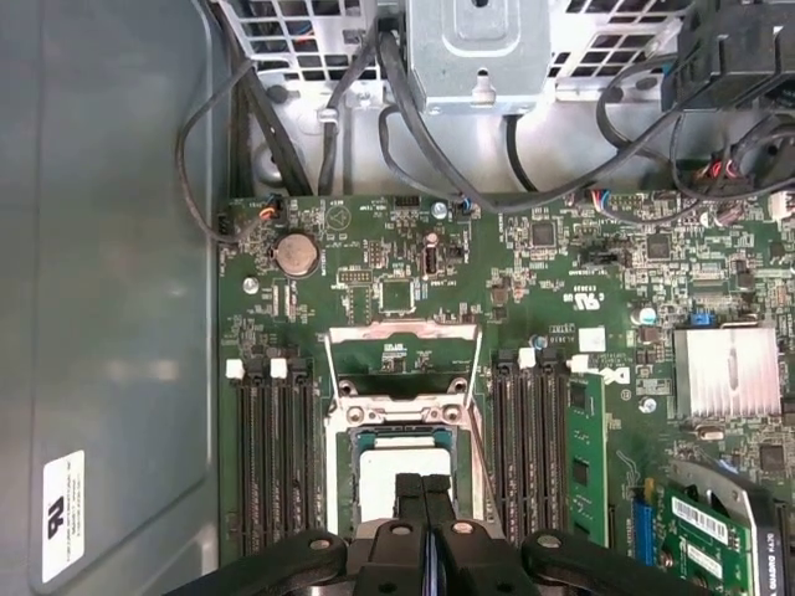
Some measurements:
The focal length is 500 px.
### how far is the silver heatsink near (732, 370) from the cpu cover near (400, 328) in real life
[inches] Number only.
6.3

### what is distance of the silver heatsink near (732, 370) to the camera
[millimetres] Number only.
233

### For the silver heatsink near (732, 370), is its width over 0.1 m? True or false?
false

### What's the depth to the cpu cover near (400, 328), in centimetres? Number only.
24.2

